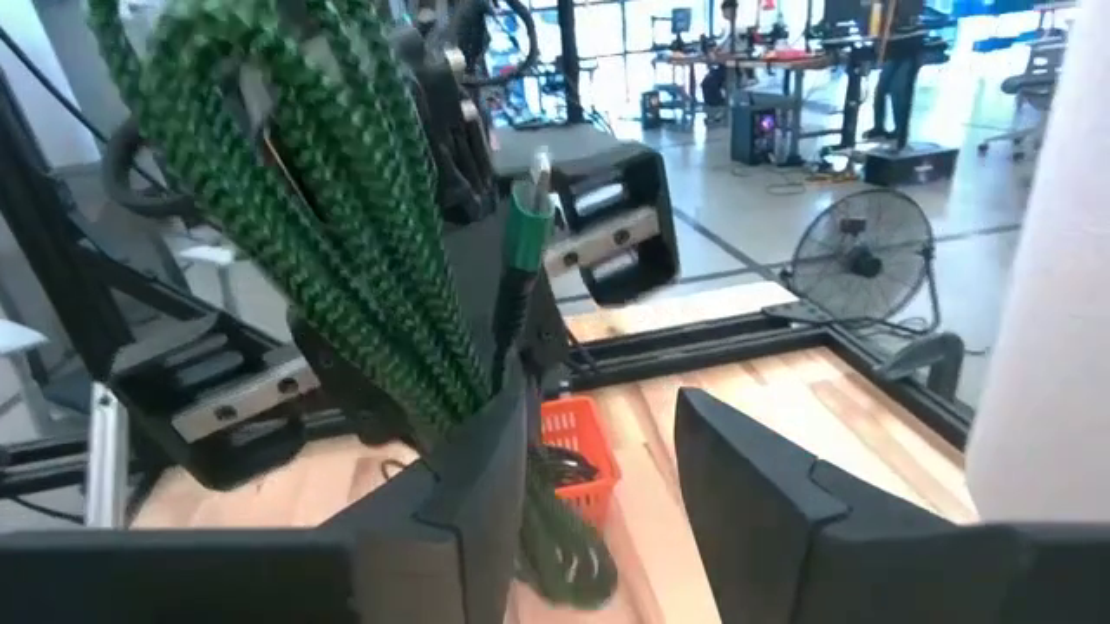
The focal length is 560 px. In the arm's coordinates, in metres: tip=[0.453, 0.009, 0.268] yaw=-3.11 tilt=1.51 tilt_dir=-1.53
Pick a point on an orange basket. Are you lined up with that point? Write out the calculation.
Orange basket: pixel (568, 415)
Spot straight below the gripper: below the picture
Gap right in the picture: about -0.019 m
Gap up in the picture: about 0.335 m
Picture right, in the arm's axes = (cos(yaw), sin(yaw)) = (cos(-3.11), sin(-3.11)) = (-1.000, -0.032)
Picture up, in the arm's axes = (-sin(yaw), cos(yaw)) = (0.032, -1.000)
Move = gap right * picture right + gap up * picture up = -0.019 * (-1.000, -0.032) + 0.335 * (0.032, -1.000) = (0.030, -0.334) m
New position = tip + move = (0.453, 0.009) + (0.030, -0.334) = (0.483, -0.325) m
Distance to move = sqrt(0.030^2 + (-0.334)^2) = 0.335 m
Lined up (within 0.02 m)? 0.335 >= 0.02, so no
